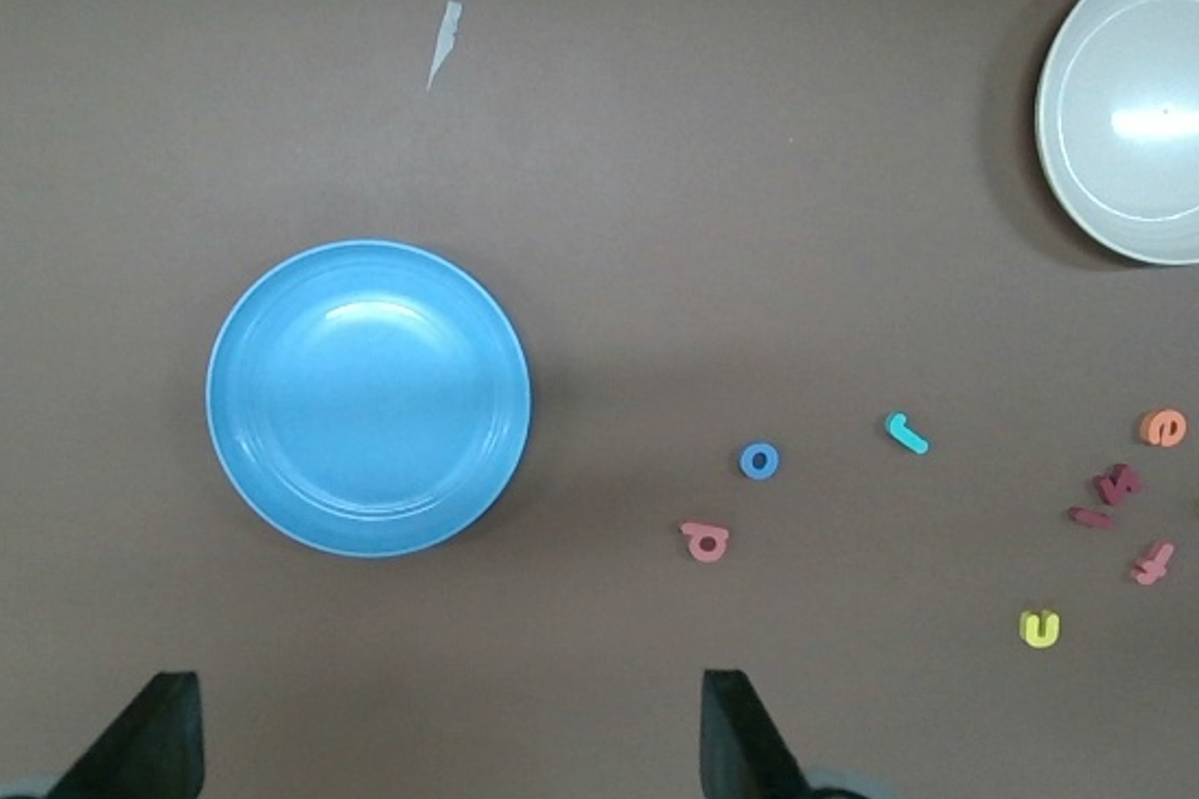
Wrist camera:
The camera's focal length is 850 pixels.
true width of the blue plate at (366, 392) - 0.196 m
